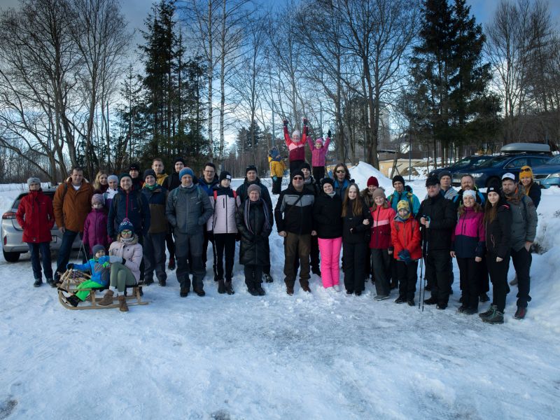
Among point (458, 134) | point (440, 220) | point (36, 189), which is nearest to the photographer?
point (440, 220)

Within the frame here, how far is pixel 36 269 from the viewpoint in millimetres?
6086

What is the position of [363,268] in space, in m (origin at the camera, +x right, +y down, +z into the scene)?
(1.33, 0.93, 5.83)

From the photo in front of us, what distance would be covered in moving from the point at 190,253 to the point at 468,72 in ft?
84.1

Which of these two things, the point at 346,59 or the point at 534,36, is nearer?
the point at 346,59

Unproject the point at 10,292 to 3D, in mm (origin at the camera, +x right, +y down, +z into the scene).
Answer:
(-4209, 1286, 5727)

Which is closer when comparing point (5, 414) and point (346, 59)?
point (5, 414)

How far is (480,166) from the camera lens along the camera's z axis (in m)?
15.3

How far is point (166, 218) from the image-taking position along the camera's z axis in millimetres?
5766

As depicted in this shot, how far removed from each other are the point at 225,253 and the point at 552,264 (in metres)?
5.22

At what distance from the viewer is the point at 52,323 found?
14.6ft

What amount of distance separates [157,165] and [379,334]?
478cm

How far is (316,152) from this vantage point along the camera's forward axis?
10.6 m

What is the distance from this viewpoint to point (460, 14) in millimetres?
25281

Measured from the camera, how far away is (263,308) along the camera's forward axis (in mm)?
5270

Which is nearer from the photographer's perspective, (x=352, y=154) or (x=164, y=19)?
(x=164, y=19)

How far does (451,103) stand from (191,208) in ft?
77.0

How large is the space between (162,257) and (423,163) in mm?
39899

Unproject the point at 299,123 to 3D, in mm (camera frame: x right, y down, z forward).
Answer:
(1417, -6138, 26000)

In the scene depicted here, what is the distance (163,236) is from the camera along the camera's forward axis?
20.2ft

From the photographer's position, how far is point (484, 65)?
25125 mm

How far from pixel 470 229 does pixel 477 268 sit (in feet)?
1.79

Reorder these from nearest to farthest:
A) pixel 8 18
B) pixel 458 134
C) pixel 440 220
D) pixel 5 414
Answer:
pixel 5 414
pixel 440 220
pixel 8 18
pixel 458 134
